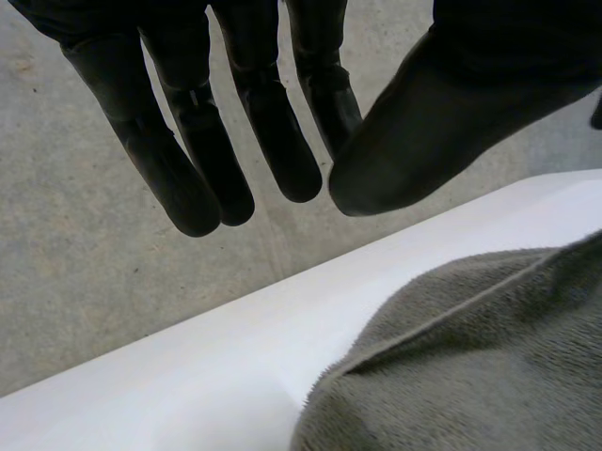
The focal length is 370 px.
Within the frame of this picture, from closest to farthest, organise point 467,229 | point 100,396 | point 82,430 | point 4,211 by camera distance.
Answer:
point 82,430 < point 100,396 < point 4,211 < point 467,229

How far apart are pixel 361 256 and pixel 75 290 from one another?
17.13 inches

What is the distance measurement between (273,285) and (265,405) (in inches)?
12.71

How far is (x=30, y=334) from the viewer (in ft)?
1.63

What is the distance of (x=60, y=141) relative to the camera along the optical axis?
500 mm

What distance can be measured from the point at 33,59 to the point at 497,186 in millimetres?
868

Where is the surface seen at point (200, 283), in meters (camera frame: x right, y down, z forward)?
(-0.159, 0.086, 0.581)

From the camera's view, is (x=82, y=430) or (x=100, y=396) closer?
(x=82, y=430)

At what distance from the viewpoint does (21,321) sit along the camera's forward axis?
493mm

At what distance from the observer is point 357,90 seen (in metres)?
0.67

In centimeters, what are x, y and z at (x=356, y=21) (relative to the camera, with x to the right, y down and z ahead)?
(10.0, -37.7, 66.6)

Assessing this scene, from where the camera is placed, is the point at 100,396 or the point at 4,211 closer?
the point at 100,396

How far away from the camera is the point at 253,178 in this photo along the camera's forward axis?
1.994ft

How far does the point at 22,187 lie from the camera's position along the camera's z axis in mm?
487

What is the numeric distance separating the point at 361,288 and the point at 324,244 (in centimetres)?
19.7

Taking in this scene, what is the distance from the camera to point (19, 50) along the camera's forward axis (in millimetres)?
479

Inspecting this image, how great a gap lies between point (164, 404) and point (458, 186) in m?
0.68

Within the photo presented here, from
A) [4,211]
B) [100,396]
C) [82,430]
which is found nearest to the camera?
[82,430]

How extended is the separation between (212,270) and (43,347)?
0.815 feet

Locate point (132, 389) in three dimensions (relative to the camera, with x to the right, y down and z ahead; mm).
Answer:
(-180, 171, 389)

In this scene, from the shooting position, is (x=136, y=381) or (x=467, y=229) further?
(x=467, y=229)

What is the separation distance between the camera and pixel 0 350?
1.592 ft

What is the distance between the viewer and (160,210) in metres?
0.55
